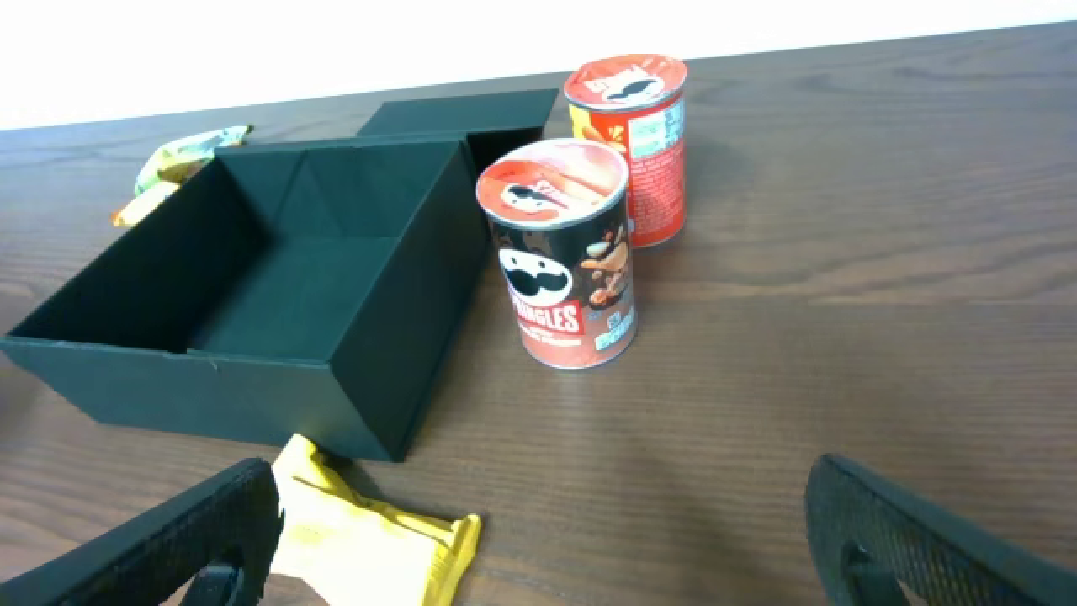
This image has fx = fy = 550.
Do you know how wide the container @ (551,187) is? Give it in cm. 6.3 cm
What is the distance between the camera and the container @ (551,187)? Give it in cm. 25.0 cm
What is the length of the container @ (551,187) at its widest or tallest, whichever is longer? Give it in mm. 118 mm
